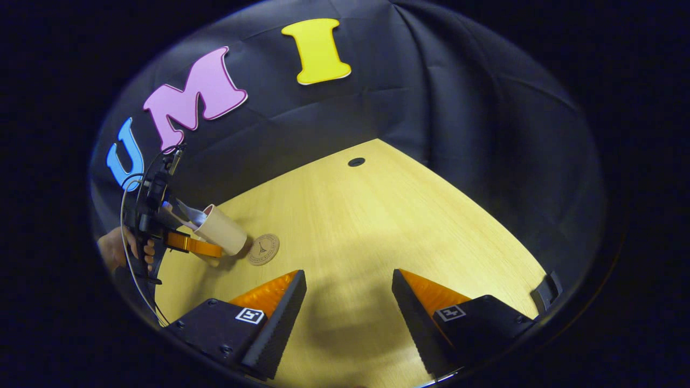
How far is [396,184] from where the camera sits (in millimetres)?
358

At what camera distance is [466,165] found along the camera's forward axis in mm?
456

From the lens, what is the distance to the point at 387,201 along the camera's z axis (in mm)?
325

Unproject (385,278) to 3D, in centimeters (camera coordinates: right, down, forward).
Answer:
(5.4, 12.3, 20.8)

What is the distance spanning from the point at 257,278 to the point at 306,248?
0.118 m

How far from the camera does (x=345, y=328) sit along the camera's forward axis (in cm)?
16.1

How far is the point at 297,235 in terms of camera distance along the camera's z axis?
0.323 metres

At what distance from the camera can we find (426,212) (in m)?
0.274

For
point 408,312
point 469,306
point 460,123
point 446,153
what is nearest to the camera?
point 469,306

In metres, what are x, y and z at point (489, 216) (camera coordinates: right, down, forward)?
(0.241, 0.034, 0.217)

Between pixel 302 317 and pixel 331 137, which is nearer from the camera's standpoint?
pixel 302 317

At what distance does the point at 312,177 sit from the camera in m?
0.494

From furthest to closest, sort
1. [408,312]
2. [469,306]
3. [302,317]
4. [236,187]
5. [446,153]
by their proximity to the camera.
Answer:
[236,187]
[446,153]
[302,317]
[408,312]
[469,306]

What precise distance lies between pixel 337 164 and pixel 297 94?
275 mm

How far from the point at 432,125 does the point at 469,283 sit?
52.0 cm

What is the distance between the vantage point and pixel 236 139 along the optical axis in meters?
0.433

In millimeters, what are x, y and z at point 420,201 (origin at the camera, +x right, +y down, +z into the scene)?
(137, 7, 298)

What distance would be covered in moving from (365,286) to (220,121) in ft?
1.922

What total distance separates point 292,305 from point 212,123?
1.844 feet

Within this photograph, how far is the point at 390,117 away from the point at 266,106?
1.326 ft

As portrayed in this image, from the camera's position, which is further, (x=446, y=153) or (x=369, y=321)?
(x=446, y=153)

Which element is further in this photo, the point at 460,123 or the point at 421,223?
the point at 460,123

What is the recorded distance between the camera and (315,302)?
20.3 cm
